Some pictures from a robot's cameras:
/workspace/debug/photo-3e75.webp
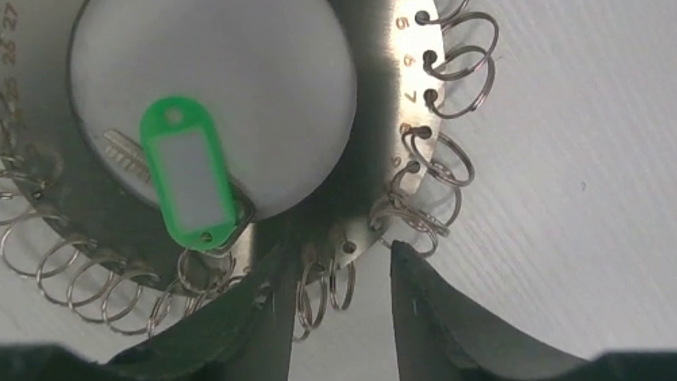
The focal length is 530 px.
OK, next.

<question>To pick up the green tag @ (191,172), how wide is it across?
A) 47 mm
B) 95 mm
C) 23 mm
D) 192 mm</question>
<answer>C) 23 mm</answer>
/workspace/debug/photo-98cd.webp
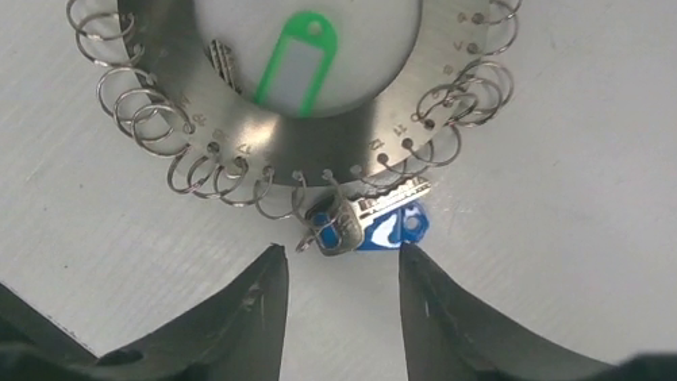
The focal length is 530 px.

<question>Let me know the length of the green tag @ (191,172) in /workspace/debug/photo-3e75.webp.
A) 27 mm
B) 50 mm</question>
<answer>B) 50 mm</answer>
